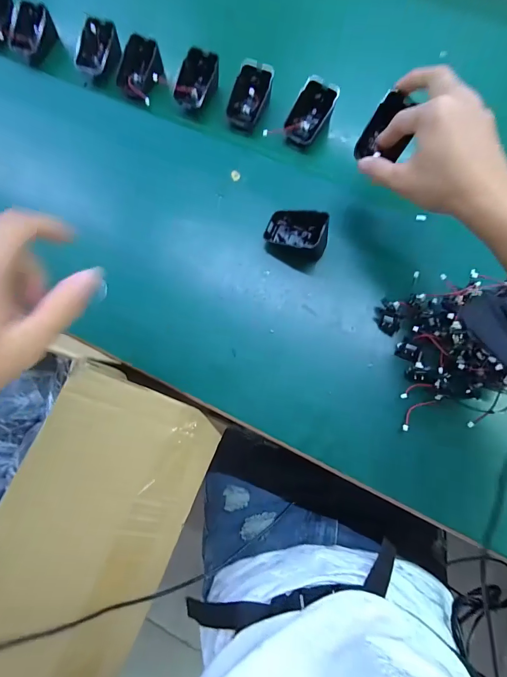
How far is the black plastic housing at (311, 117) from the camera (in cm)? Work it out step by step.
Edges: (325, 83), (293, 145)
Real size: about 8.7 cm
Size in pixels = sqrt((325 - 293)^2 + (145 - 83)^2) = 70 px
Focal length: about 350 px
Depth = focal length * real size / size in pixels = 350 * 8.7 / 70 = 43.5 cm
